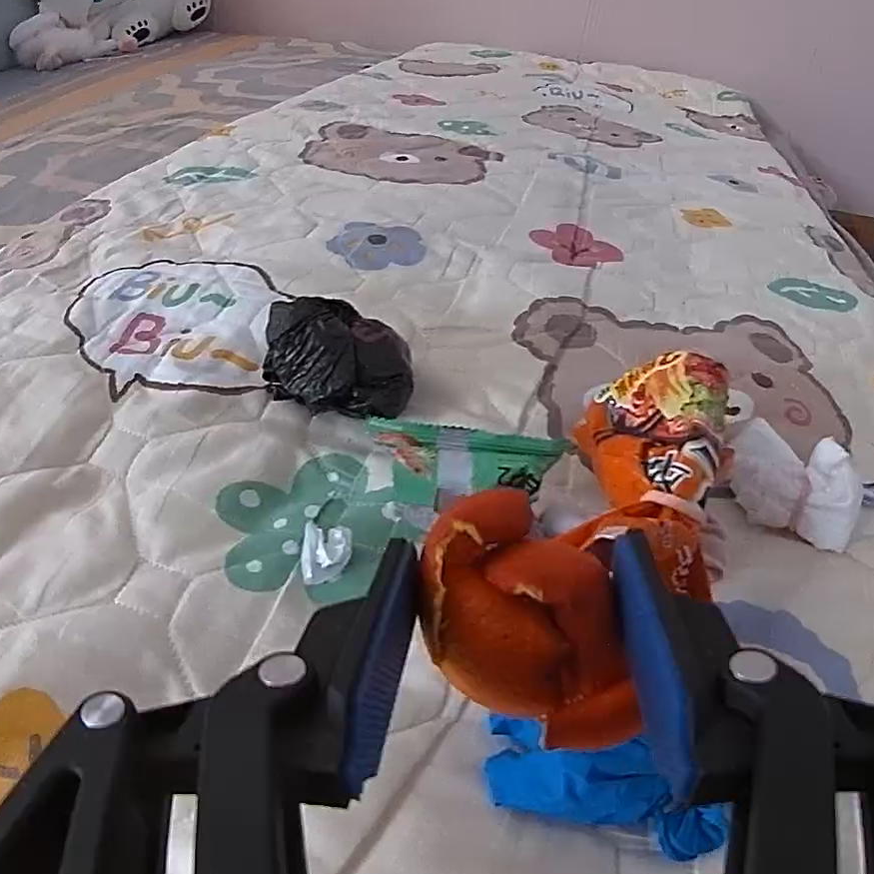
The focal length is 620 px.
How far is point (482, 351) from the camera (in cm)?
37.5
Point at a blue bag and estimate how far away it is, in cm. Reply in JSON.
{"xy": [594, 787], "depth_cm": 15.7}
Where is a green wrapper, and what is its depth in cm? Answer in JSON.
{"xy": [464, 457], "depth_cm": 23.0}
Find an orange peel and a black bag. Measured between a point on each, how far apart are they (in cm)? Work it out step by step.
Orange peel: pixel (529, 637), depth: about 10.4 cm
Black bag: pixel (340, 358), depth: about 29.3 cm
Difference across the image: about 10.9 cm
Depth difference = 29.3 - 10.4 = 18.9 cm
Straight-line distance = sqrt(difference across the image^2 + depth difference^2) = sqrt(10.9^2 + 18.9^2) = 21.8 cm
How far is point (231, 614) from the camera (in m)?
0.21
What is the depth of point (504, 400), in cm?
33.9
